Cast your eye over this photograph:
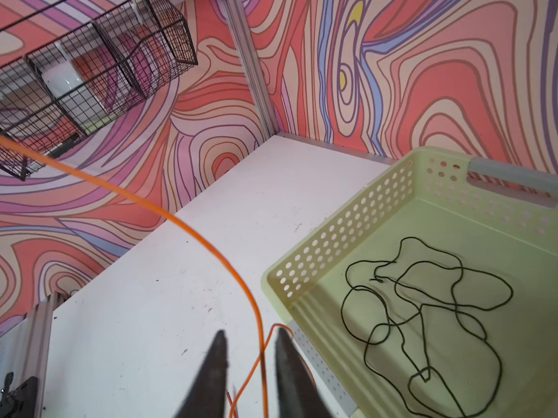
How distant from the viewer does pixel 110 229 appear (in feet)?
1.829

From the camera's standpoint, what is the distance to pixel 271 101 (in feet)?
2.301

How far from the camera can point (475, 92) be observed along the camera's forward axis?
1.196 ft

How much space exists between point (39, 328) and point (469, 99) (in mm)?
883

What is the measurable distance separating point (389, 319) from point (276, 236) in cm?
20.8

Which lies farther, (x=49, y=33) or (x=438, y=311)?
(x=49, y=33)

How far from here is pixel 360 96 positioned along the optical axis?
19.34 inches

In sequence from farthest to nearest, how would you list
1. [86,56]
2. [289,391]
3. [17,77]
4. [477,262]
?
1. [86,56]
2. [17,77]
3. [477,262]
4. [289,391]

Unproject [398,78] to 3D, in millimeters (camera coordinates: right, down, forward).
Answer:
(196, -204, 423)

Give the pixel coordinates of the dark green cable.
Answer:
[426,310]

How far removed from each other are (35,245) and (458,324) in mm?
768

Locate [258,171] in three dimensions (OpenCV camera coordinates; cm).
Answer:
(-5.6, -8.9, 60.1)

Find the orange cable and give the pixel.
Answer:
(171,217)

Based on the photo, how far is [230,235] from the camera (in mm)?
474

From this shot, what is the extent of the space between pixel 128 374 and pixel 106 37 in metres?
0.565

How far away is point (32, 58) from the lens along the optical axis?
35.2 centimetres

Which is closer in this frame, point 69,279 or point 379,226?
point 379,226

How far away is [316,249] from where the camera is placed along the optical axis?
32.0cm

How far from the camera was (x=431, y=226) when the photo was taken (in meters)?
0.363
